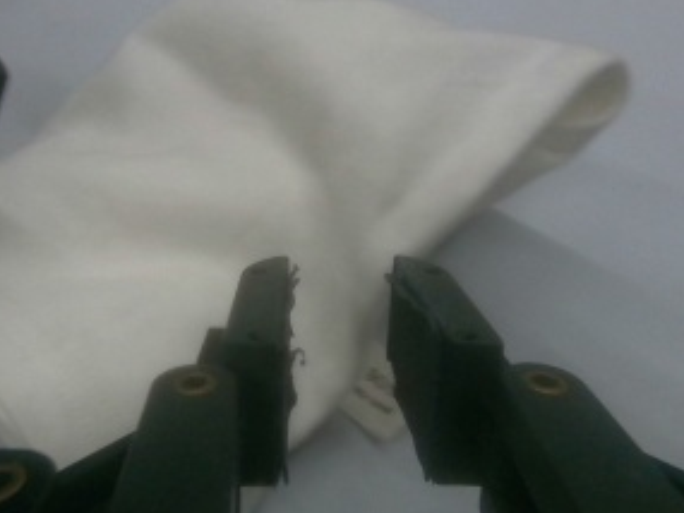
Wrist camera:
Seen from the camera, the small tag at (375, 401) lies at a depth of 14.1 cm.
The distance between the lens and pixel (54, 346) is 10.1 cm.
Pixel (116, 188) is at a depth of 13.1 cm.
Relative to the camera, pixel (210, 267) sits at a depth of 12.4 cm.
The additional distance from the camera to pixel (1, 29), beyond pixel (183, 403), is 18.0 cm.
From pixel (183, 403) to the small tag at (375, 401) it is 8.6 cm.
